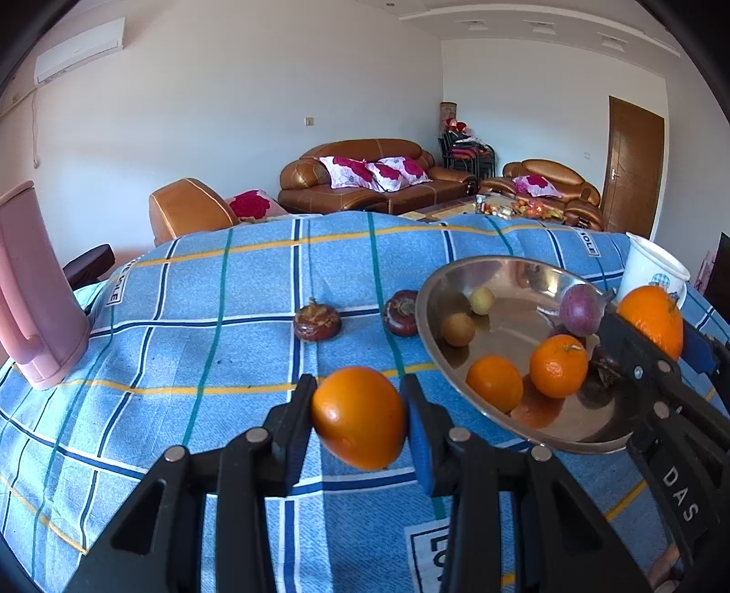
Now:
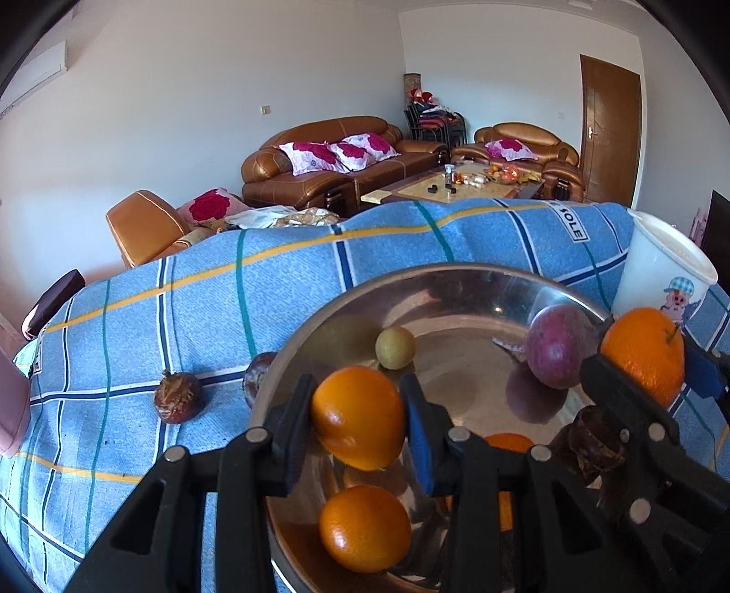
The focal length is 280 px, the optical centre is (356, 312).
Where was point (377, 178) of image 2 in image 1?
[409, 201]
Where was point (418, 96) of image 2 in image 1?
[452, 125]
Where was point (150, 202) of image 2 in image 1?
[200, 190]
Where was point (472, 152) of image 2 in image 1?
[500, 185]
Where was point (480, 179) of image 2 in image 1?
[507, 211]
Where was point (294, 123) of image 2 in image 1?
[335, 138]
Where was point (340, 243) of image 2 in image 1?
[446, 231]
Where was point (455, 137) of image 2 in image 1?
[484, 169]
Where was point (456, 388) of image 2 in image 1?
[520, 329]
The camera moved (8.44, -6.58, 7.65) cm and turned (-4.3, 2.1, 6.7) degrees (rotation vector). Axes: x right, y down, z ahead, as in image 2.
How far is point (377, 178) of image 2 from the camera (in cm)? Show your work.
In image 1: (409, 201)
Lens distortion: too large to triangulate
Depth by eye ≈ 210.0 cm
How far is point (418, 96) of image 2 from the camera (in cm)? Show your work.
In image 1: (452, 125)
Lens distortion: too large to triangulate
Depth by eye ≈ 292.2 cm
